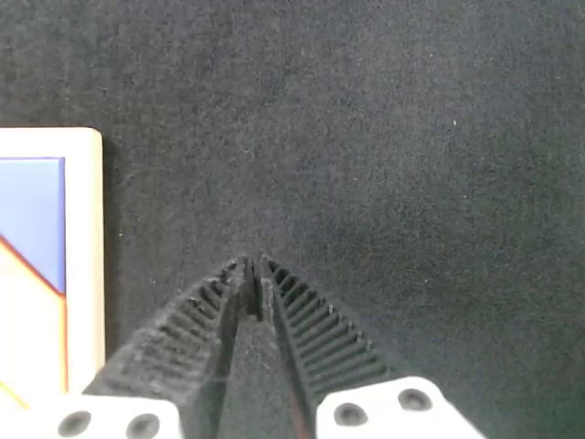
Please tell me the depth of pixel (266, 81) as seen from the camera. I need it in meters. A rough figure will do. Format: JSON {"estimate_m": 0.16}
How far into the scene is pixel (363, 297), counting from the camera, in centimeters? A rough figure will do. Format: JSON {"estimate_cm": 15}
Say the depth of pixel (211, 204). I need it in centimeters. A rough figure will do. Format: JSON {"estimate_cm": 16}
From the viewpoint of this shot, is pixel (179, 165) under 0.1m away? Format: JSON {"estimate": false}
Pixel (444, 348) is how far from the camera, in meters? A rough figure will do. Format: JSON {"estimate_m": 0.15}
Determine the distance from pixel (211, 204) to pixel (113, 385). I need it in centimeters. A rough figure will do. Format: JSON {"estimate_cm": 8}
